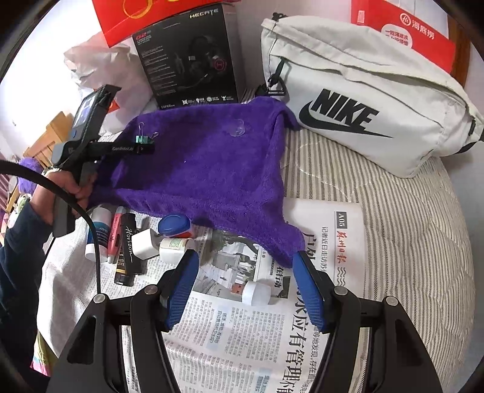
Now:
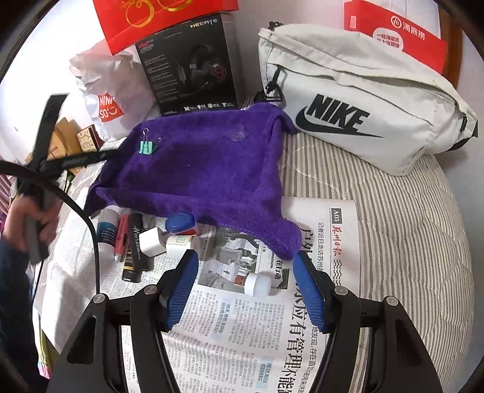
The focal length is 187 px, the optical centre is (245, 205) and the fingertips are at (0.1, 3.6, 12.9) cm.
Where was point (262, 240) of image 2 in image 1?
[261, 245]
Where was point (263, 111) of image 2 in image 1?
[264, 106]
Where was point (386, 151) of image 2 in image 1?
[393, 152]
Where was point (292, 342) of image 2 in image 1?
[292, 353]
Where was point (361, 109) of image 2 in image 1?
[370, 107]
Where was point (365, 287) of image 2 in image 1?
[369, 295]
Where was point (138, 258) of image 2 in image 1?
[130, 260]
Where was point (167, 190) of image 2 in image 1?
[162, 189]
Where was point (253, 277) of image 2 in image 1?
[252, 285]
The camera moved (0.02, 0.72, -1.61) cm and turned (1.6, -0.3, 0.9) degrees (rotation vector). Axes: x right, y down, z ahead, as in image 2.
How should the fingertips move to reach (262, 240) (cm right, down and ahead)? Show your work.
Same point in image 1: (261, 245)
Lens distortion: small
Without the rotation = (261, 245) rotated by (-1.6, 0.3, -0.9) degrees = (263, 250)
Parallax in y = 250 - 240 = 10 px
Pixels from centre = 250 - 205 = 45 px
Depth = (focal length · move down - pixels from centre · move ahead) / parallax = (187 · 0.72 - 45 · (-1.61)) / 10 = (134.64 - (-72.45)) / 10 = 207.09 / 10 = 20.7 cm
Right of the camera = (x - centre x) · depth / focal length = (262 - 245) · 20.7 / 187 = 1.9 cm
Down from the camera = (y - centre y) · depth / focal length = (240 - 205) · 20.7 / 187 = 3.9 cm
From the fingertips = (right, down, depth) - fingertips = (1.9, 3.9, 20.7) - (0.1, 3.6, 12.9) = (1.8, 0.3, 7.8) cm
If I closed now, would that point be between the fingertips? no
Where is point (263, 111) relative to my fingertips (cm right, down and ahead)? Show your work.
Same point in image 1: (264, 106)
Lens distortion: too large to triangulate
Estimated depth ≈ 29.5 cm
Right of the camera ≈ 3.0 cm
Down from the camera ≈ -16.4 cm
From the fingertips = (right, down, depth) - fingertips = (3.0, -16.4, 29.5) - (0.1, 3.6, 12.9) = (2.9, -20.0, 16.6) cm
If I closed now, would that point be between the fingertips? no
